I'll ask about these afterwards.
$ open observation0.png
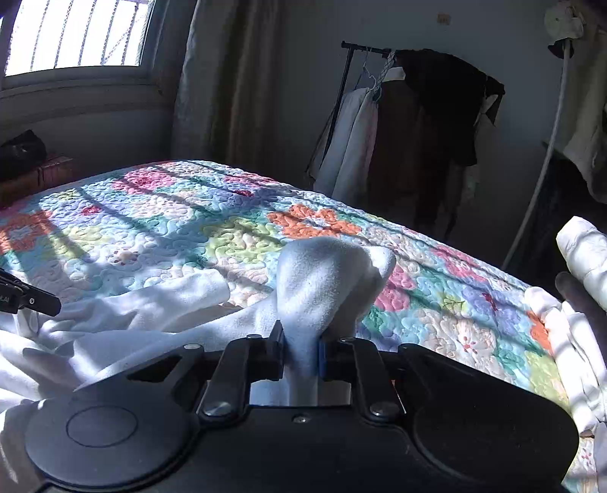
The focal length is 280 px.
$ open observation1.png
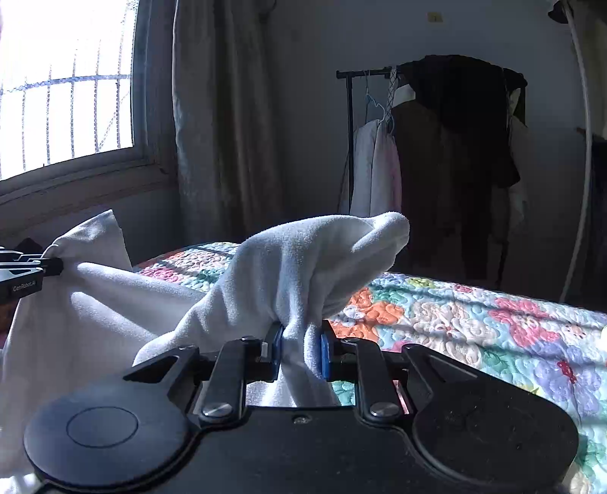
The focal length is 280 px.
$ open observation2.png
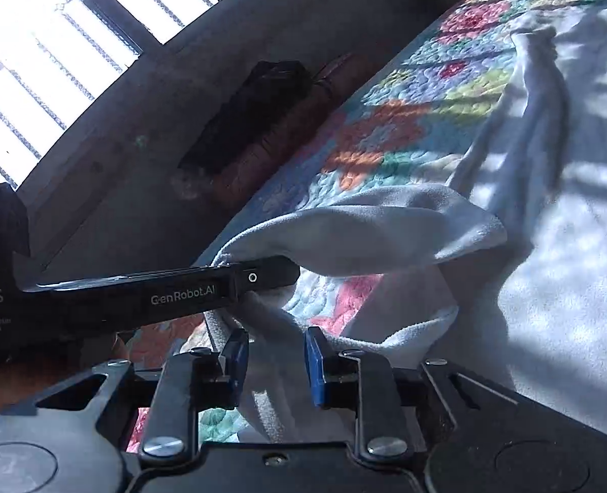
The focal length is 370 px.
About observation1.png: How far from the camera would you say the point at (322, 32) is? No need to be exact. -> 930 mm
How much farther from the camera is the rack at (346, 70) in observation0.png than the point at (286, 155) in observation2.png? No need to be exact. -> 182 mm
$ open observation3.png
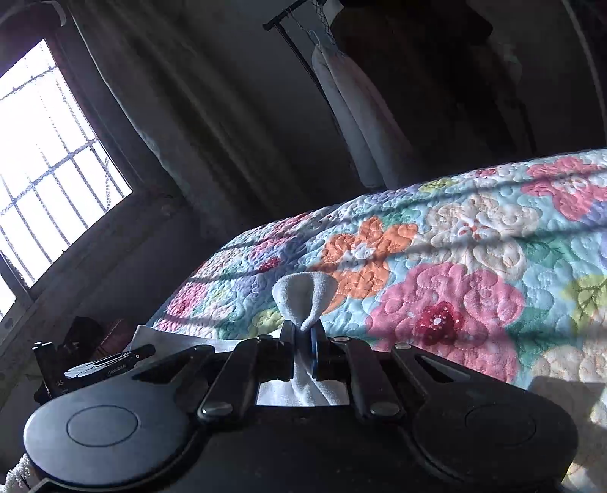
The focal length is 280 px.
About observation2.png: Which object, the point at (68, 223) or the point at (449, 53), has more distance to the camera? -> the point at (68, 223)
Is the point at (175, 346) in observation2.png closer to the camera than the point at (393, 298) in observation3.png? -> no
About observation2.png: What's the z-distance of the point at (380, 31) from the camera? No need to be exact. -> 964 mm
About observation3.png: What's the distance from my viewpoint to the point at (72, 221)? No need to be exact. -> 971 mm
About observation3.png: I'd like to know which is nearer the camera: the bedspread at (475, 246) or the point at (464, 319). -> the point at (464, 319)
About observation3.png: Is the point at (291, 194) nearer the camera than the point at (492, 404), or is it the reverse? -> the point at (492, 404)
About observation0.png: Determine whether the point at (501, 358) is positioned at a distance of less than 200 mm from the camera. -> no
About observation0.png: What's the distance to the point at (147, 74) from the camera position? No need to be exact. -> 863 mm
